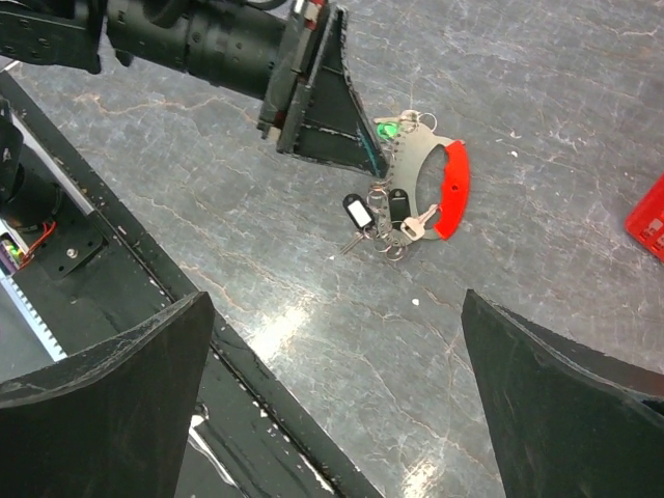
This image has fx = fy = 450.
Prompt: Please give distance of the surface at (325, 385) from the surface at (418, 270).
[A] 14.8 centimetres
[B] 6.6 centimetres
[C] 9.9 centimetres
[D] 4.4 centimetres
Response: [A] 14.8 centimetres

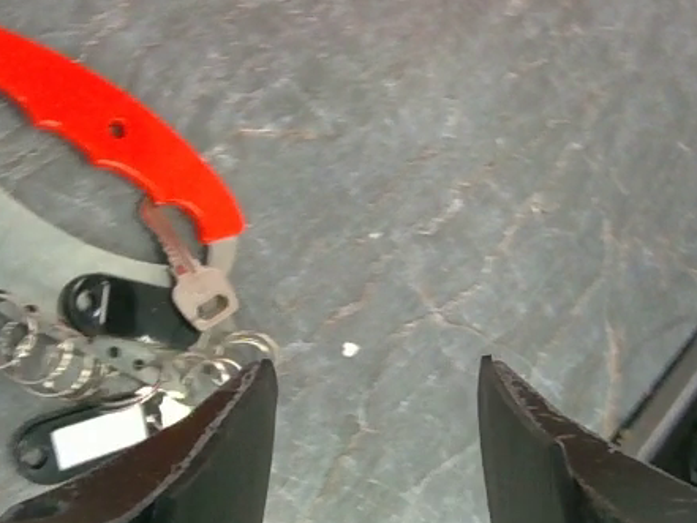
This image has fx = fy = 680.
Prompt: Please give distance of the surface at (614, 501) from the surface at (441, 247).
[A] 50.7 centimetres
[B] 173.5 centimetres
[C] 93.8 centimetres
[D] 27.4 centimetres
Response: [D] 27.4 centimetres

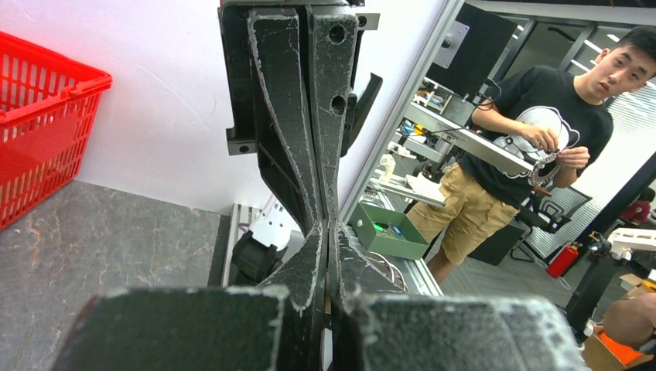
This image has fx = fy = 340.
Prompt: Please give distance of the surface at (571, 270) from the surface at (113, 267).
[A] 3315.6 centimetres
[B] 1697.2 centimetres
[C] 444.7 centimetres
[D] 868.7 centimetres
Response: [C] 444.7 centimetres

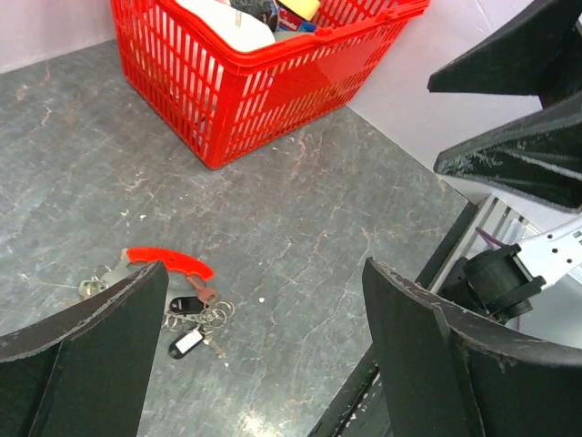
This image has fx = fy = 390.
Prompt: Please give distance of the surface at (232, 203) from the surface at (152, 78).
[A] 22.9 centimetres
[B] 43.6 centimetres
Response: [A] 22.9 centimetres

